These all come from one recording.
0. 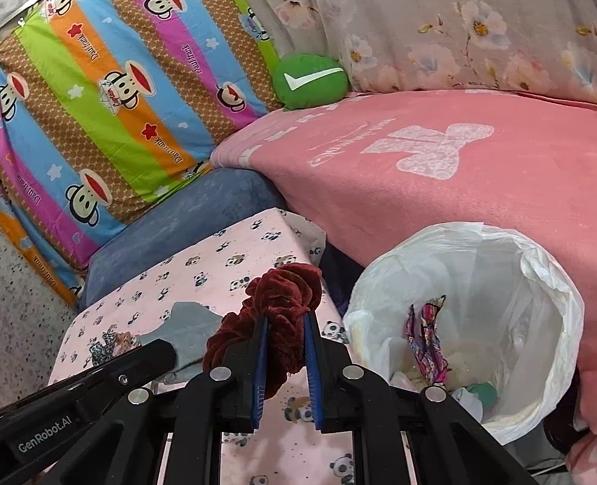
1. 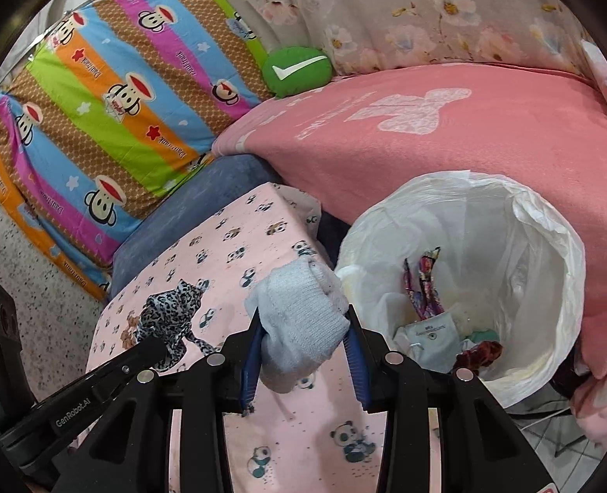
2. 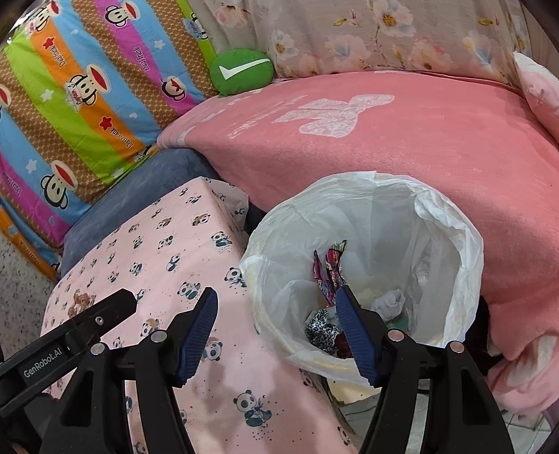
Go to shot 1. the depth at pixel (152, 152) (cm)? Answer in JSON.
{"result_cm": 83.0}
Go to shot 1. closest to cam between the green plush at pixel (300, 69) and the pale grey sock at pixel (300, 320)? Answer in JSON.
{"result": "pale grey sock"}
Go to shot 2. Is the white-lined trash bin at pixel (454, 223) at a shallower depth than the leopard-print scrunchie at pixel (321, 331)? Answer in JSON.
{"result": true}
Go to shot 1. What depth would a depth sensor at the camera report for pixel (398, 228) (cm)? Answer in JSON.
{"result_cm": 28.5}
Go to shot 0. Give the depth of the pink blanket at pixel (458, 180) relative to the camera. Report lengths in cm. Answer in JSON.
{"result_cm": 33.8}
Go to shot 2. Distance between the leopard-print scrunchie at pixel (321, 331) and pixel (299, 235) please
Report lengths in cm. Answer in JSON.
{"result_cm": 15.5}
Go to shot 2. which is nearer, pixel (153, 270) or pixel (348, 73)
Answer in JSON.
{"result": "pixel (153, 270)"}
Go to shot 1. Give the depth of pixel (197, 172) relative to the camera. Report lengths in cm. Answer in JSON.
{"result_cm": 103.2}
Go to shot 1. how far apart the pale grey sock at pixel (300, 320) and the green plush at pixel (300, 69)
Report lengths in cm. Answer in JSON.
{"result_cm": 125.0}
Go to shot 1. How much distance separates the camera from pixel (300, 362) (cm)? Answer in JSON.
{"result_cm": 9.1}
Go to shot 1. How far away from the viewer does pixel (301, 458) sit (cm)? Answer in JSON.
{"result_cm": 13.5}
